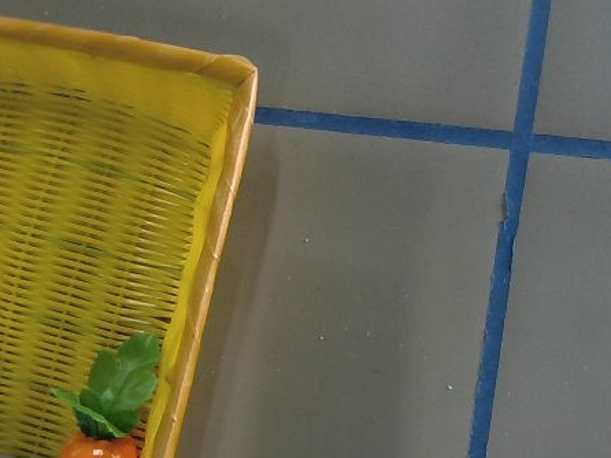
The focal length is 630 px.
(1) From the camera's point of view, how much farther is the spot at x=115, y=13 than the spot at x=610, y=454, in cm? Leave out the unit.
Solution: 6.9
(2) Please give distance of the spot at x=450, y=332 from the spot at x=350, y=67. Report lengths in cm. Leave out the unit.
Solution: 16.2
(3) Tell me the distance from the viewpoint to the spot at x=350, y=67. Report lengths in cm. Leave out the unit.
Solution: 36.6
